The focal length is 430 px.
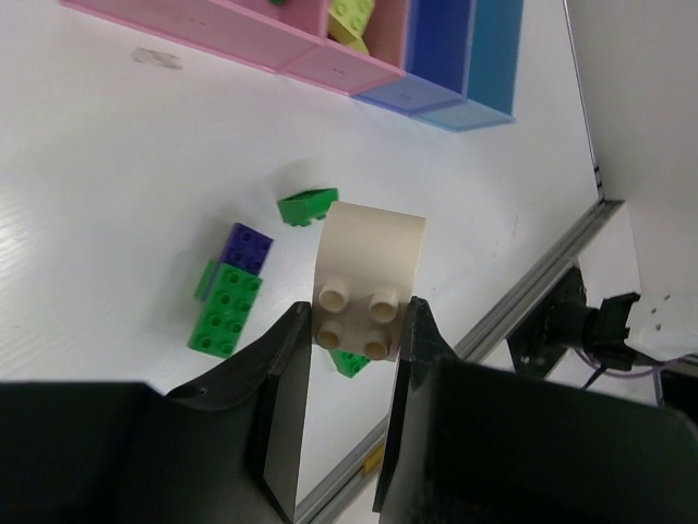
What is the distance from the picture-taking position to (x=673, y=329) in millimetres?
430

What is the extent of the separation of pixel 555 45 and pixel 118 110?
1.849 feet

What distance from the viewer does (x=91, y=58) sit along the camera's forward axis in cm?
27.3

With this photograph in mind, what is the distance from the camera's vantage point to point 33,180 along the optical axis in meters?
0.261

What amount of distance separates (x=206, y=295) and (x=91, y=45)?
0.179 meters

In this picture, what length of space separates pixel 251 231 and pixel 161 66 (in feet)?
0.428

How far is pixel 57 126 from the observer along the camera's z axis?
10.47 inches

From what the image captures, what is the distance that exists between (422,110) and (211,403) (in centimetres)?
39.3

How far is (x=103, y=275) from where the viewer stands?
0.288m

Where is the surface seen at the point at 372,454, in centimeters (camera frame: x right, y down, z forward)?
(2.5, 19.9, 45.0)

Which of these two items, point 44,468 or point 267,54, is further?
point 267,54

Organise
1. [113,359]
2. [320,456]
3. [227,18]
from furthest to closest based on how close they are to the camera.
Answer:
1. [320,456]
2. [113,359]
3. [227,18]

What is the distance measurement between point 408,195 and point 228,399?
391 millimetres

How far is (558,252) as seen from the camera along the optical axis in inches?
24.98

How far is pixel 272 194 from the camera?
0.356 meters

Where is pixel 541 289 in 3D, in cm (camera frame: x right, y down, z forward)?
(26.9, 3.3, 59.6)

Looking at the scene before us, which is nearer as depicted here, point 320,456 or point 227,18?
point 227,18

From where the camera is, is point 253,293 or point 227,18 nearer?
point 227,18

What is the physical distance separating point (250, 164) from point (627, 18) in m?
0.597

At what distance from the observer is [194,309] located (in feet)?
1.072

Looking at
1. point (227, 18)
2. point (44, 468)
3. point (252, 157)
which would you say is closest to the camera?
point (44, 468)

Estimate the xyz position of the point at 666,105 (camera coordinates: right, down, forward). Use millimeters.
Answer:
(463, -234, 617)

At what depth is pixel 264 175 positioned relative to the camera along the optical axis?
35.0 centimetres
